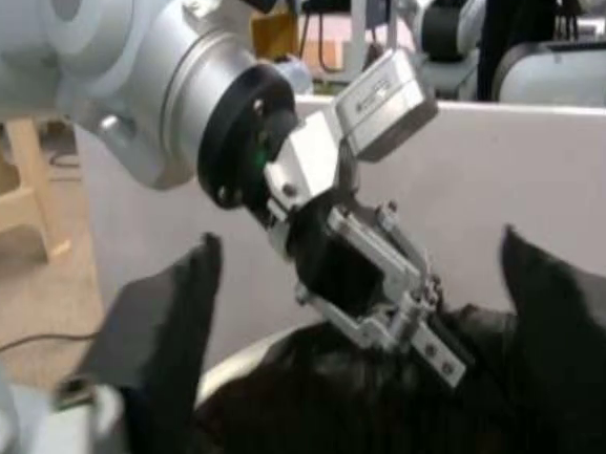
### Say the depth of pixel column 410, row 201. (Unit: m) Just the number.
0.601

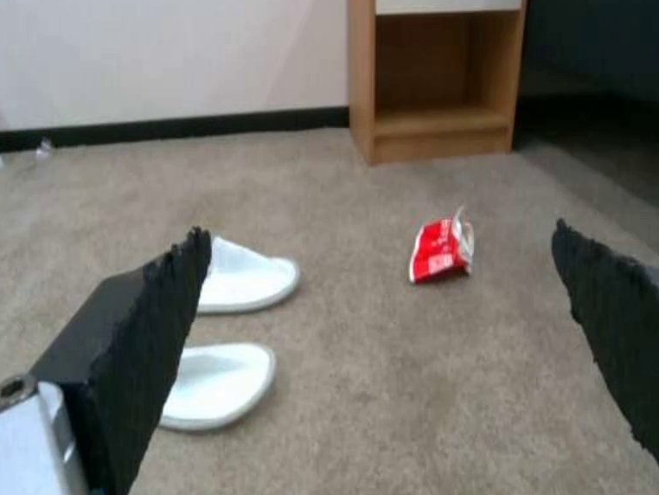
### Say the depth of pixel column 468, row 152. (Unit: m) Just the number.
1.099

